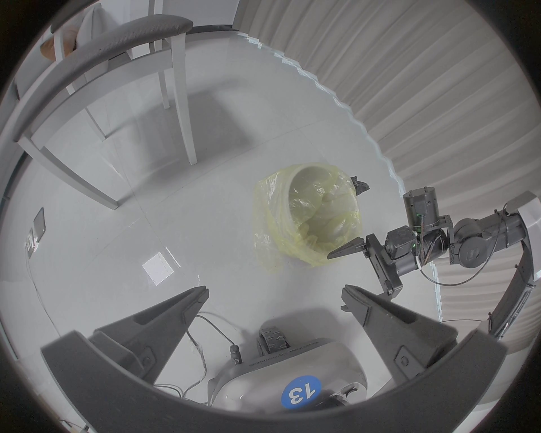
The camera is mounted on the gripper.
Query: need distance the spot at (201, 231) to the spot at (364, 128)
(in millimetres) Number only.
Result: 1375
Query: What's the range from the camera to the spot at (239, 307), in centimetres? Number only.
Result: 42.6
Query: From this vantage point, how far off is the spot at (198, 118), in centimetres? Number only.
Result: 53.1
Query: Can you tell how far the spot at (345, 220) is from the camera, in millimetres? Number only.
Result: 354
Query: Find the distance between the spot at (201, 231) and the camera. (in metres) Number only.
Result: 0.445
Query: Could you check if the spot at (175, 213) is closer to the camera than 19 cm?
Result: no
